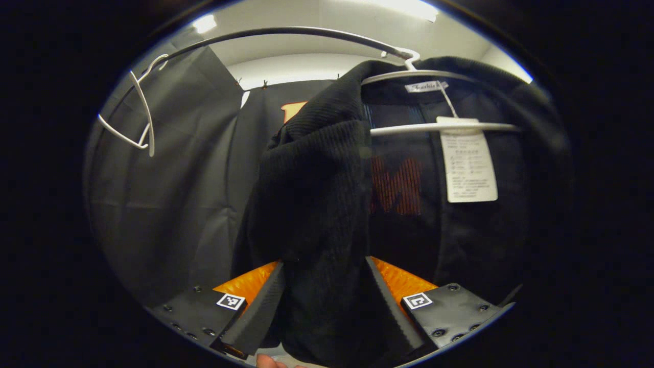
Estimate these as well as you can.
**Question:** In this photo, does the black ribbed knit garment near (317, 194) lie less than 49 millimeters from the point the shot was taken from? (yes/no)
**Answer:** No

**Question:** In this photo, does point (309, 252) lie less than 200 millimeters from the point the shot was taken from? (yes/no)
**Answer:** Yes

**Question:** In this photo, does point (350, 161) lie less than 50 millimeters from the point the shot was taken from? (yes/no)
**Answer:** No

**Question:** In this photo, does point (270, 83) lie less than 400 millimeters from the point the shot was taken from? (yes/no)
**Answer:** No

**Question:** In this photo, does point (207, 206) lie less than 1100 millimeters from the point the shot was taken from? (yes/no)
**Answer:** Yes

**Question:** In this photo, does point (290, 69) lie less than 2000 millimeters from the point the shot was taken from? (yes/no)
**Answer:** Yes

